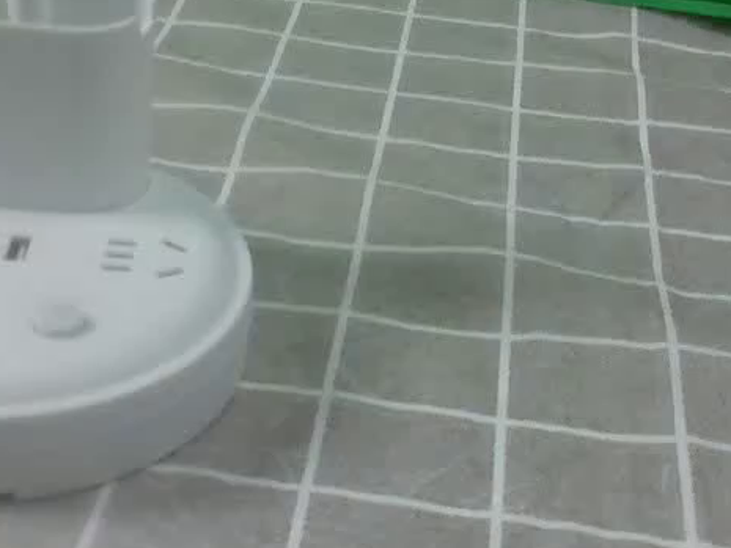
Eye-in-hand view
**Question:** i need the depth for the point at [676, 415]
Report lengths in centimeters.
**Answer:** 39.9 cm

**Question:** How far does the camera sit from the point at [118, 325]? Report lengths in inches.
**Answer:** 14.0 in

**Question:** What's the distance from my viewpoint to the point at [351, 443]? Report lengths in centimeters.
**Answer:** 37.3 cm

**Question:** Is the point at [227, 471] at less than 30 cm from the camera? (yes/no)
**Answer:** no

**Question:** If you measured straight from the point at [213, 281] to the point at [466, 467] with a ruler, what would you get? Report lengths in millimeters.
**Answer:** 83 mm

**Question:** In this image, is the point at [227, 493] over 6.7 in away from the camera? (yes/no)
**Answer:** yes

